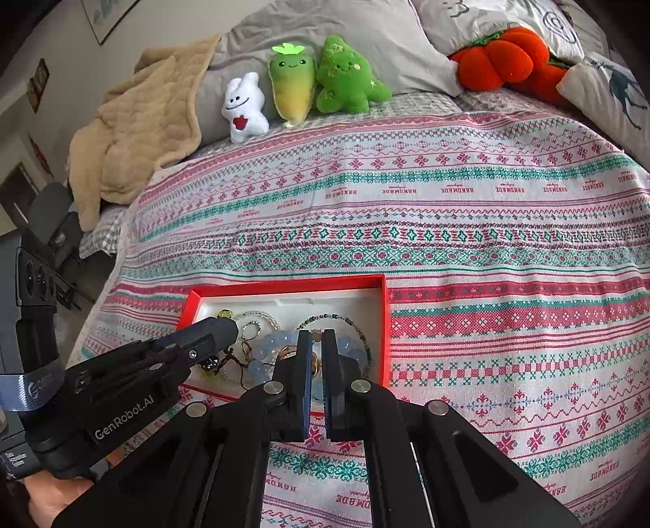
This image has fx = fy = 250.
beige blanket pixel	(138, 126)
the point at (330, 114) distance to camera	49.9 centimetres
